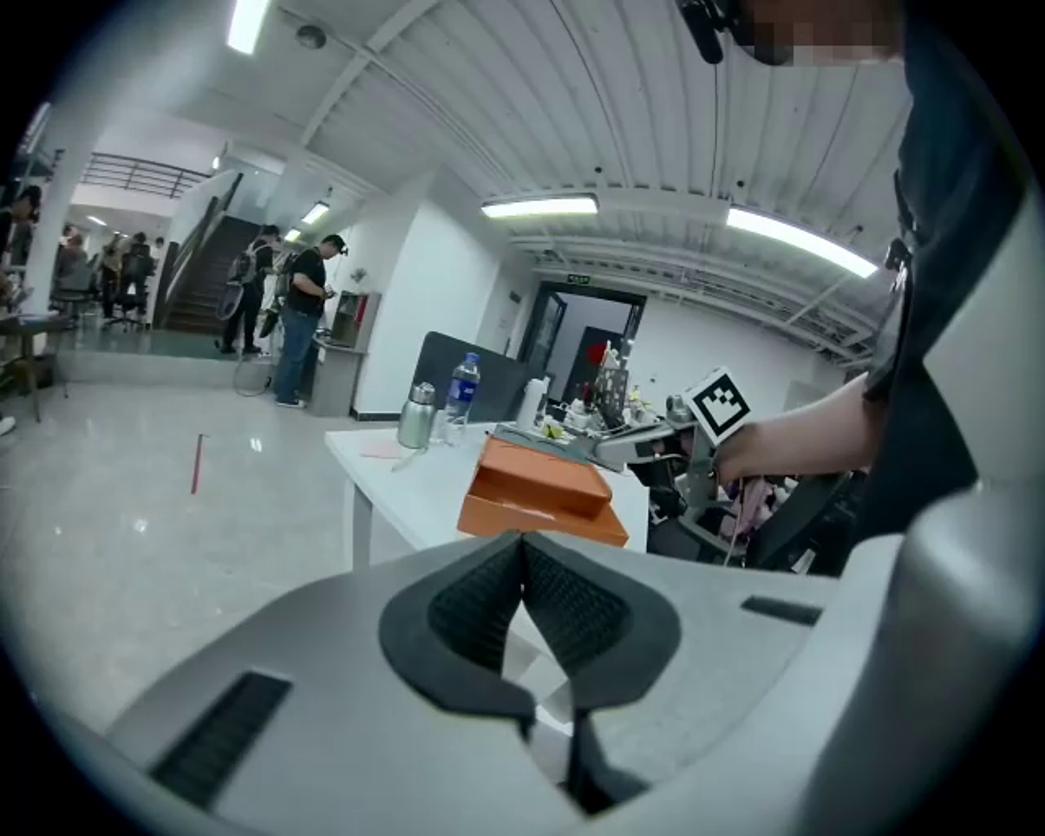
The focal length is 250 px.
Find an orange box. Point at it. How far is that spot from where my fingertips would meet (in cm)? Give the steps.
Where the fingertips would meet: at (538, 527), depth ≈ 11.0 cm
Orange box: at (539, 487), depth ≈ 40.5 cm
Ahead = object depth - fingertip depth = 40.5 - 11.0 = 29.5 cm
Right of the fingertips ≈ 2.3 cm
Down from the fingertips ≈ 7.0 cm
Straight-line distance = √(ahead² + right² + down²) = √(29.5² + 2.3² + 7.0²) = 30.4 cm
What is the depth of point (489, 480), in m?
0.40
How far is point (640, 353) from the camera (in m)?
3.27
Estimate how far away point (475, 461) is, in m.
0.55
